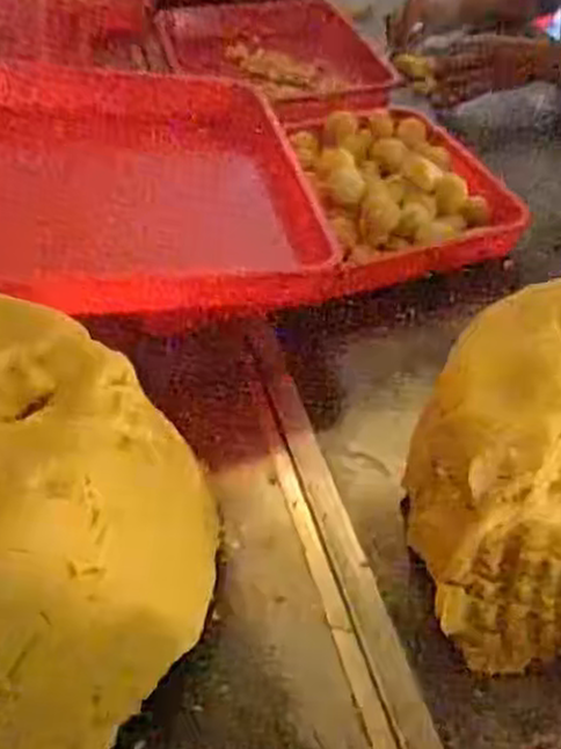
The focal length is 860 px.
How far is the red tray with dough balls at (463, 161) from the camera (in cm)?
91.0
